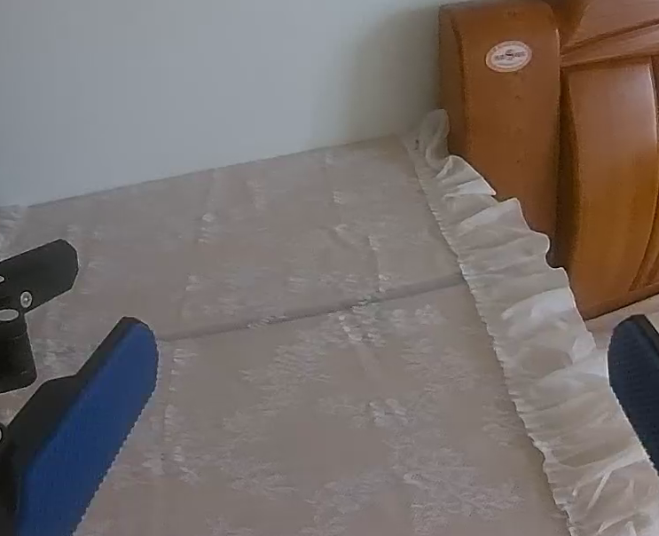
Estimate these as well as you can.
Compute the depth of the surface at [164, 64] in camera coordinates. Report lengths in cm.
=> 63.1 cm
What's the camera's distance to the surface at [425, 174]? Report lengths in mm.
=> 651 mm
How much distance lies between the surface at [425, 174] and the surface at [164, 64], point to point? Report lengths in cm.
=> 35.5 cm
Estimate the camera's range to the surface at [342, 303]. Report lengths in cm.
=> 53.0 cm
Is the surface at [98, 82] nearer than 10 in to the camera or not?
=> nope
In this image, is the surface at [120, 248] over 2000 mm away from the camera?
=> nope
